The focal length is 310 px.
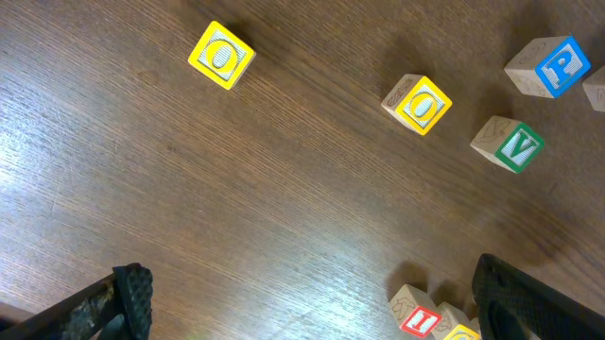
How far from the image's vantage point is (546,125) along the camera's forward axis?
25.8 cm

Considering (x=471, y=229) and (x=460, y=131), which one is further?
(x=471, y=229)

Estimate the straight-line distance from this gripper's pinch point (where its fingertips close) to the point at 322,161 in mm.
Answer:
163

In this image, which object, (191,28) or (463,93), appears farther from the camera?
(463,93)

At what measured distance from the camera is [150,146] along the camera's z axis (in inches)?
9.30

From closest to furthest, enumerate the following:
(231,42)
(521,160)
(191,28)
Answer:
(231,42) < (191,28) < (521,160)

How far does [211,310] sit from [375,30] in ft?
0.928

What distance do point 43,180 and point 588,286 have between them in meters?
0.526

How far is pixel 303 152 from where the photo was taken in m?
0.248

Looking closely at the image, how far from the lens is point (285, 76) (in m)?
0.228

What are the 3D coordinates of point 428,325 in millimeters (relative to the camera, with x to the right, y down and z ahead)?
(116, 143, 281)

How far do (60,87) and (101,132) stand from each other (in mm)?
40

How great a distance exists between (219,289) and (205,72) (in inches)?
7.72

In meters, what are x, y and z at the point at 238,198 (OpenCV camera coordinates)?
(-0.054, 0.024, 0.256)

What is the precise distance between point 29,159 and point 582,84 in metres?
0.442

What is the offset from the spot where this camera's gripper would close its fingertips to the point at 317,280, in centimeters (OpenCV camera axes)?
(1.4, 7.0, 19.5)

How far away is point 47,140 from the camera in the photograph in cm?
22.8

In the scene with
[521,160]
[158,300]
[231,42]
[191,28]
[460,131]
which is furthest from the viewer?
[158,300]

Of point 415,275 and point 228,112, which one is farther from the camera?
point 415,275

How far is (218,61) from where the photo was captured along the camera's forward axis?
0.192m

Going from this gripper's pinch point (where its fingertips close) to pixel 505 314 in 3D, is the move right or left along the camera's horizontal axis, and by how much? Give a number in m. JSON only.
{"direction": "right", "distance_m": 0.050}

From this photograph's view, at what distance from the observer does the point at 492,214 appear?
0.283 m

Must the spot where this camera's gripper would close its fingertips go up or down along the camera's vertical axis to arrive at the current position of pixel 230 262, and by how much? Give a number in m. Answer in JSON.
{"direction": "down", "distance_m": 0.049}

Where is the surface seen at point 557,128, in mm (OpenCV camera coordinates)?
(218, -36, 260)

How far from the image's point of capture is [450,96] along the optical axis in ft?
0.798

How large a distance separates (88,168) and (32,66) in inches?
3.08

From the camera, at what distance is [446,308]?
30.5cm
